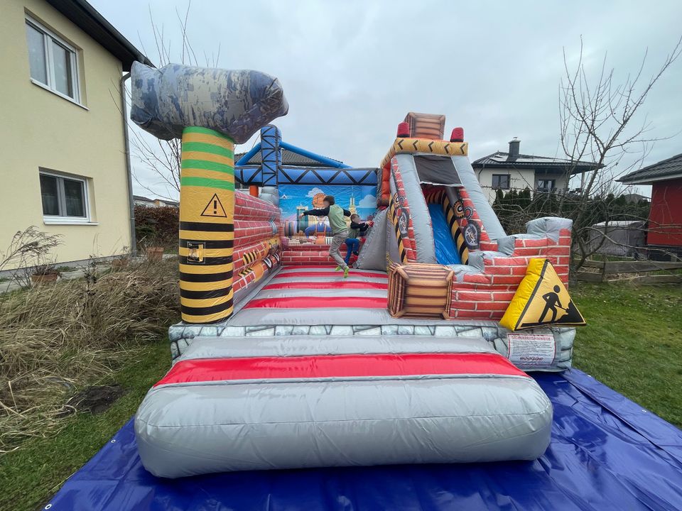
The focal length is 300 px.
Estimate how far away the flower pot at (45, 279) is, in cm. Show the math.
Opposite edges: (31, 279), (58, 278)
Physical size ~ 28.5 cm
Size in pixels = sqrt((58 - 31)**2 + (279 - 278)**2) = 27 px
Distance = focal length * physical size / size in pixels = 300 * 28.5 / 27 = 316.7 cm
